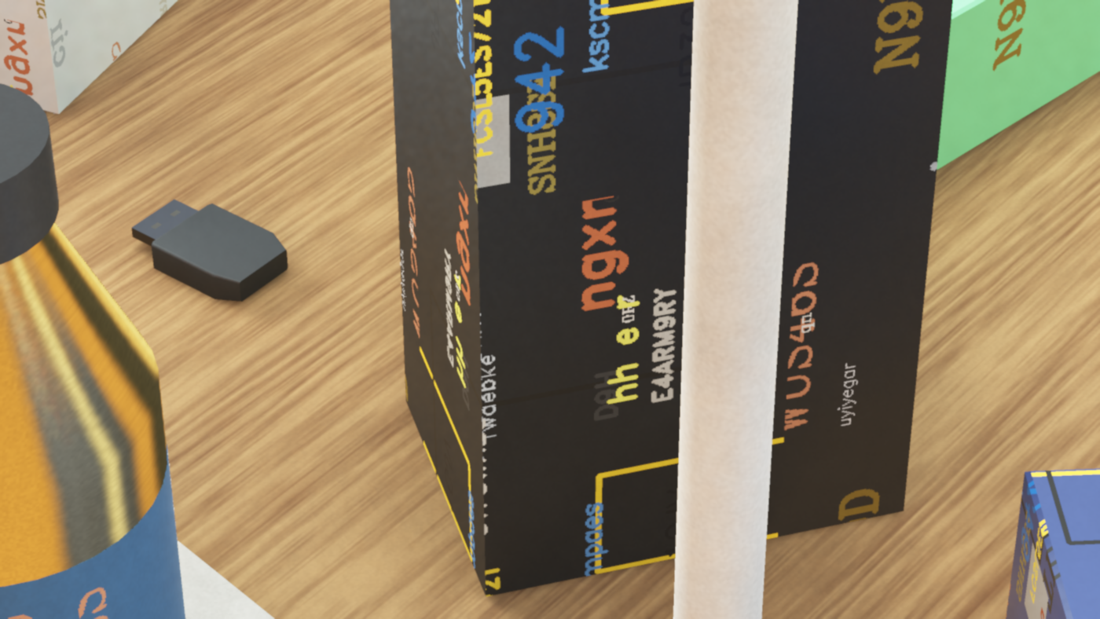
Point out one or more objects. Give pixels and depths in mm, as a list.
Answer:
- plug (212, 250): 648 mm

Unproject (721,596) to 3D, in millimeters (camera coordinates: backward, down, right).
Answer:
(-420, 41, 25)

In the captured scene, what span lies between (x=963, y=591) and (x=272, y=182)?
20.2 centimetres

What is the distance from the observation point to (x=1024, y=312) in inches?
25.28

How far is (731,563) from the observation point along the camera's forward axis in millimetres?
416

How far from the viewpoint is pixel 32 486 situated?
41.2 cm

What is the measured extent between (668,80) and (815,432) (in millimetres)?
94

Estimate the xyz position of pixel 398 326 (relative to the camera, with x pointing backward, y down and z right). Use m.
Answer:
(-0.638, 0.004, -0.033)

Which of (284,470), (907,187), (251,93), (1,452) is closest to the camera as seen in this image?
(1,452)

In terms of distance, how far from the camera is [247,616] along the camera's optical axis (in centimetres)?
54.4

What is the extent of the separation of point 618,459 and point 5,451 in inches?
6.82

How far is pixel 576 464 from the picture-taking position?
0.555 m

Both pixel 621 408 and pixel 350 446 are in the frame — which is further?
pixel 350 446

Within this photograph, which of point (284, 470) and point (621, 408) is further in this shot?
point (284, 470)

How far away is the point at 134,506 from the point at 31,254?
0.043m

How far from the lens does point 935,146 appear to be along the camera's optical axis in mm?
534

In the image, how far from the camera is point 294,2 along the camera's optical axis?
0.745 m

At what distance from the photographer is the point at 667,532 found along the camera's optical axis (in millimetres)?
573
